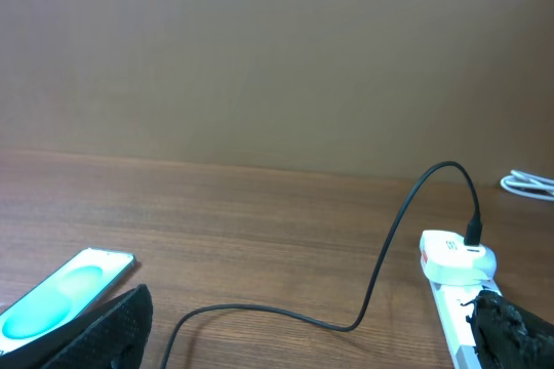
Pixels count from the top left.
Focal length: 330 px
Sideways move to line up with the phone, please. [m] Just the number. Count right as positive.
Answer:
-0.242
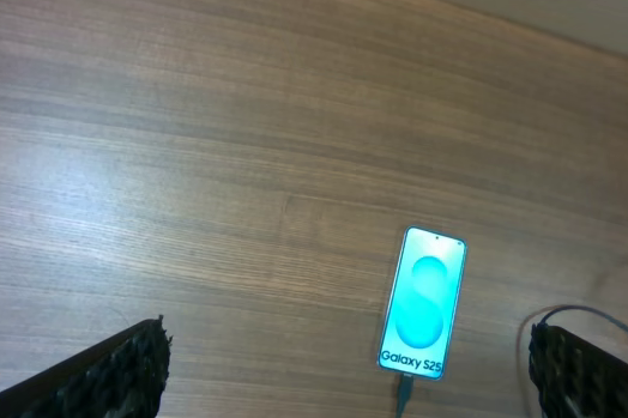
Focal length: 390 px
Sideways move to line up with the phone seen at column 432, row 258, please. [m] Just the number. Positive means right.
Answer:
+0.080
